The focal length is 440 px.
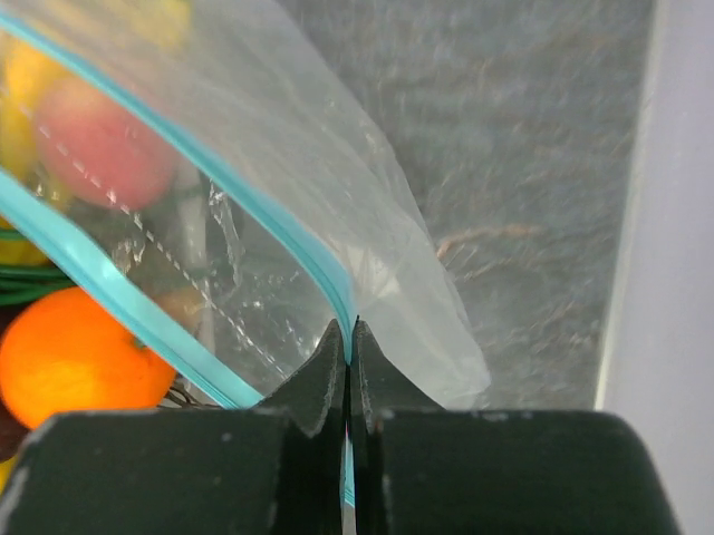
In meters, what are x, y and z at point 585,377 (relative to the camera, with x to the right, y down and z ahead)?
(0.232, 0.109, 0.435)

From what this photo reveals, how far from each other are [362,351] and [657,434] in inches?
17.18

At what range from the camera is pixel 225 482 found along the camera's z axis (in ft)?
0.10

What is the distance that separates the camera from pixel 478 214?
423mm

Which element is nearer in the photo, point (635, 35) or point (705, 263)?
point (705, 263)

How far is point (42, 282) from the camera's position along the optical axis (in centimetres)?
24.9

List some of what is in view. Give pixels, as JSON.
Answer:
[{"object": "zip-top bag", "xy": [379, 213]}, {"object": "zipper", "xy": [280, 239]}]

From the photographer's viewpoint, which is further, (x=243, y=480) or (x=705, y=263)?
(x=705, y=263)

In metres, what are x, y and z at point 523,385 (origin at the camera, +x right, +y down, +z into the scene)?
(0.166, 0.115, 0.427)

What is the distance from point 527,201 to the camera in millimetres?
429

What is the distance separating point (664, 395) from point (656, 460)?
61 millimetres

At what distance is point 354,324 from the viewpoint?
136 millimetres

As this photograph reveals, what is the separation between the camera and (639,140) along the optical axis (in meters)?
0.45

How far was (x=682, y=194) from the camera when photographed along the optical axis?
427mm

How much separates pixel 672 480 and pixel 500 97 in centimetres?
38.9

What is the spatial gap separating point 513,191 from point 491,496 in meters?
0.43

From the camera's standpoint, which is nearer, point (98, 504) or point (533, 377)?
point (98, 504)

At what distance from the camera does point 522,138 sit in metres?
0.43
